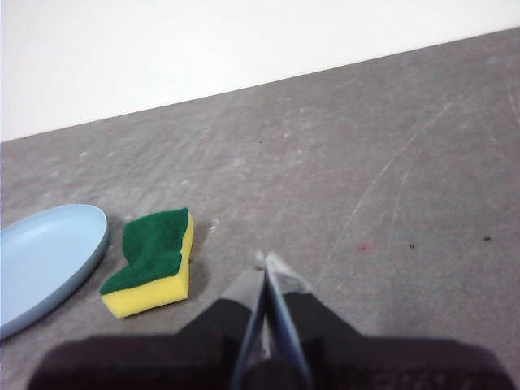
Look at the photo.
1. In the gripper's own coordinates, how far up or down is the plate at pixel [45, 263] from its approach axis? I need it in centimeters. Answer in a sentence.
Shift 14.5 centimeters down.
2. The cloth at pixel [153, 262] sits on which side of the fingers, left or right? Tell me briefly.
Hmm, left.
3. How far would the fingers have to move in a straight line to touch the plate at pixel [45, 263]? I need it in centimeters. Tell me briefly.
approx 36.6 centimeters
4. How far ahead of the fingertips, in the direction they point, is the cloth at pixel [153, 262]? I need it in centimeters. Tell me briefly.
Looks like 15.1 centimeters.
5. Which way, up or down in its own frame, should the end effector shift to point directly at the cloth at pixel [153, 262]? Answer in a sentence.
Move the gripper down.
